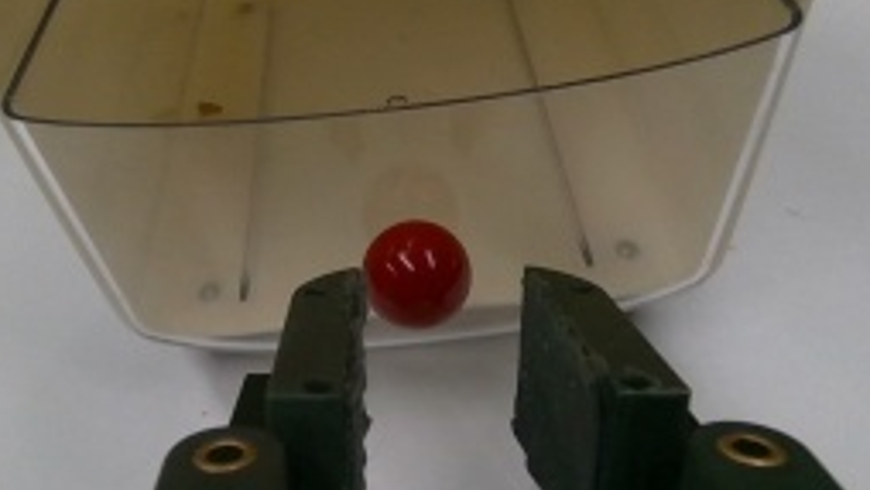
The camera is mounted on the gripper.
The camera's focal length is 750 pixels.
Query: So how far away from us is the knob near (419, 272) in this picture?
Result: 9.9 centimetres from the camera.
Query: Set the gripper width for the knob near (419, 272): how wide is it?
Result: Around 1.4 centimetres across.
